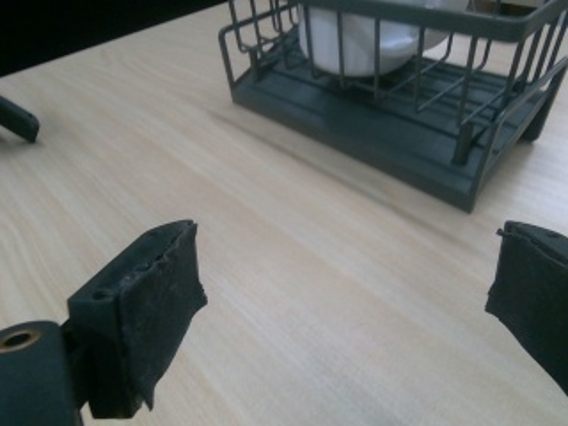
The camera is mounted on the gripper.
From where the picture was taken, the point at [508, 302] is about 8.6 cm away.
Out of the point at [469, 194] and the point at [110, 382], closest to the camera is the point at [110, 382].
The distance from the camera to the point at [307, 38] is 24.4 cm.
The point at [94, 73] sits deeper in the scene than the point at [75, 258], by 20.7 cm.
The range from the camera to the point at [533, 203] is 21.5 cm.
